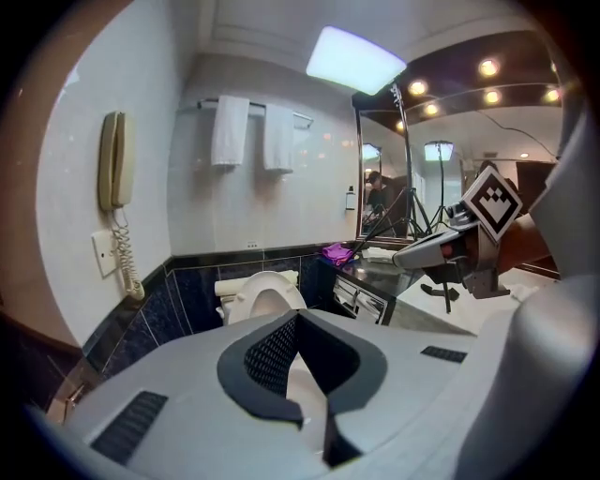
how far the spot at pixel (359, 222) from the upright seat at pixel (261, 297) Just about 844 millimetres.
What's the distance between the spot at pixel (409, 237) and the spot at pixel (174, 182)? Estimated: 1436 millimetres.
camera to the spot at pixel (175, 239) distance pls About 546 millimetres.
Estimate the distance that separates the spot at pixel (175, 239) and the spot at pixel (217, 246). It's about 202 millimetres.
